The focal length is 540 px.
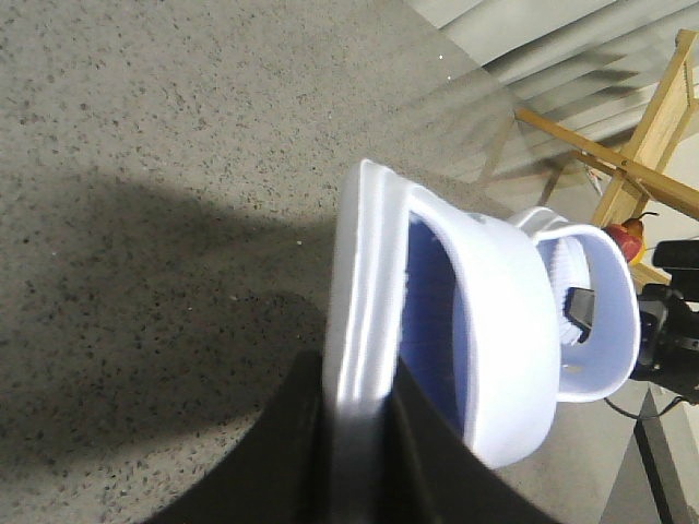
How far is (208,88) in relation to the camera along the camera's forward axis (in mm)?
290

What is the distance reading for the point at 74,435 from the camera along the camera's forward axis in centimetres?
18.3

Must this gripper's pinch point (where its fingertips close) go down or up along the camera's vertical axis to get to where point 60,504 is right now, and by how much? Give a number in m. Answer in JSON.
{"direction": "down", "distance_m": 0.051}

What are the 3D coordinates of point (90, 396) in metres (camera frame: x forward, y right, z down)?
(0.191, -0.092, 0.055)

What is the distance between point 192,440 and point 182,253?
8.0 centimetres

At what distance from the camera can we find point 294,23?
38.9 centimetres

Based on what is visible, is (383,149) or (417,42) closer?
(383,149)

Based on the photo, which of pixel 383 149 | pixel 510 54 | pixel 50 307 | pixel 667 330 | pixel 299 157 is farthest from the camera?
pixel 510 54

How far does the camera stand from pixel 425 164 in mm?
528

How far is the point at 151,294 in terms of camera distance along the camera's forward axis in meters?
0.224

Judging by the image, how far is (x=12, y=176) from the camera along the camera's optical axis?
0.191 metres

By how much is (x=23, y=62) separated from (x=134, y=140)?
50mm

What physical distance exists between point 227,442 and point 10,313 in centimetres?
10.4

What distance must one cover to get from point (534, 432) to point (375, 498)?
90mm

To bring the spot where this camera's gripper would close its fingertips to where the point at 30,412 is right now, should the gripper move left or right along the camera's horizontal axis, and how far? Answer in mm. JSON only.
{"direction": "left", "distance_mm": 102}

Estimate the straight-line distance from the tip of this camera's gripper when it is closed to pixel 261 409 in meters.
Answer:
0.154

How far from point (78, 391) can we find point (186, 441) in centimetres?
5.0

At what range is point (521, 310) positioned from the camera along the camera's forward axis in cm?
14.6

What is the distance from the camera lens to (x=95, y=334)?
19.9cm

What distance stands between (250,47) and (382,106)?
173 millimetres

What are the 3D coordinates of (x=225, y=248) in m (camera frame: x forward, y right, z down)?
(0.268, -0.062, 0.004)

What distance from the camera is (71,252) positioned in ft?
0.659

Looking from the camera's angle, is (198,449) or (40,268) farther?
(198,449)

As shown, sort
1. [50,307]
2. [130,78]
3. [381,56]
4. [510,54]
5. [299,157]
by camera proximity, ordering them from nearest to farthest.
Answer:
[50,307], [130,78], [299,157], [381,56], [510,54]

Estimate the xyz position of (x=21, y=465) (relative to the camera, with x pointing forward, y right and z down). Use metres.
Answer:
(0.167, -0.101, 0.069)

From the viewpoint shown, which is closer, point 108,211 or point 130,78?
point 108,211

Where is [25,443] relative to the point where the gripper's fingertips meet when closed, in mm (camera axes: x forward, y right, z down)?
(53, -101, 31)
